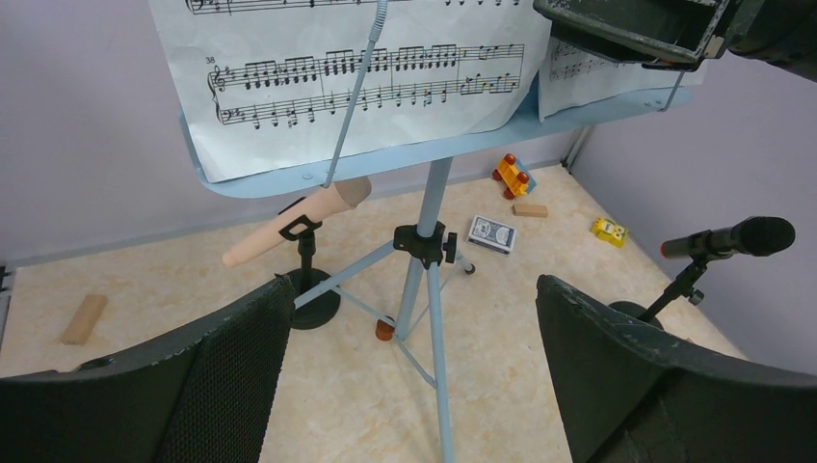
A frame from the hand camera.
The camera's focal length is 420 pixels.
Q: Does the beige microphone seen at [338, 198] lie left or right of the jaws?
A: left
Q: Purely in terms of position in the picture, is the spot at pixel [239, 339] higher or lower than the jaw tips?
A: lower
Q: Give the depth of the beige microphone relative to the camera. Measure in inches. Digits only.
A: 19.6
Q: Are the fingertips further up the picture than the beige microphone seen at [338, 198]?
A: no
